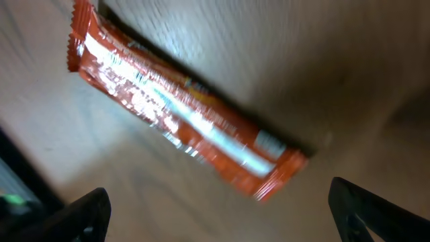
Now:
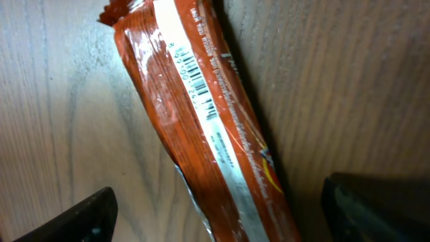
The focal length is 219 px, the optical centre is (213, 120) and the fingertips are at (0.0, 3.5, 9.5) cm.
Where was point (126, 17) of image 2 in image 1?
[80, 61]
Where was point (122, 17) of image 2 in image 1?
[79, 63]
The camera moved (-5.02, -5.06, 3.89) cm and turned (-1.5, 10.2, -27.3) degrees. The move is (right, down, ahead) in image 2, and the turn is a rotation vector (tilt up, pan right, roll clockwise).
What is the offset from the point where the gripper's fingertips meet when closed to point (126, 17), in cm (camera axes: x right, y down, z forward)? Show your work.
Same point in image 1: (80, 61)
Lens distortion: small
Corrected for the turn = (80, 61) rotated by (1.5, -10.2, 27.3) degrees = (71, -25)
Disparity in x = 71 - 126 = -55 px
Pixels from centre = 71 - 213 = -142 px
Depth = (focal length × move right - pixels from centre × move ahead) / disparity = (219 × (-5.02) - (-142) × 3.89) / (-55) = (-1099.38 - (-552.38)) / (-55) = -547 / (-55) = 9.9 cm
Right of the camera = (x - centre x) × depth / focal length = (126 - 213) × 9.9 / 219 = -3.9 cm
Down from the camera = (y - centre y) × depth / focal length = (17 - 120) × 9.9 / 219 = -4.7 cm
Offset = (right, down, depth) - fingertips = (-3.9, -4.7, 9.9) - (0.0, 3.5, 9.5) = (-3.9, -8.2, 0.4) cm
Is that point where the fingertips would close? no
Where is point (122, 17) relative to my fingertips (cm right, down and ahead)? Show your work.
Same point in image 1: (79, 63)
Lens distortion: small
Corrected for the turn = (79, 63) rotated by (1.5, -10.2, 27.3) degrees = (69, -23)
Disparity in x = 69 - 122 = -53 px
Pixels from centre = 69 - 213 = -144 px
Depth = (focal length × move right - pixels from centre × move ahead) / disparity = (219 × (-5.02) - (-144) × 3.89) / (-53) = (-1099.38 - (-560.16)) / (-53) = -539.22 / (-53) = 10.2 cm
Right of the camera = (x - centre x) × depth / focal length = (122 - 213) × 10.2 / 219 = -4.2 cm
Down from the camera = (y - centre y) × depth / focal length = (17 - 120) × 10.2 / 219 = -4.8 cm
Offset = (right, down, depth) - fingertips = (-4.2, -4.8, 10.2) - (0.0, 3.5, 9.5) = (-4.2, -8.3, 0.7) cm
Is that point where the fingertips would close? no
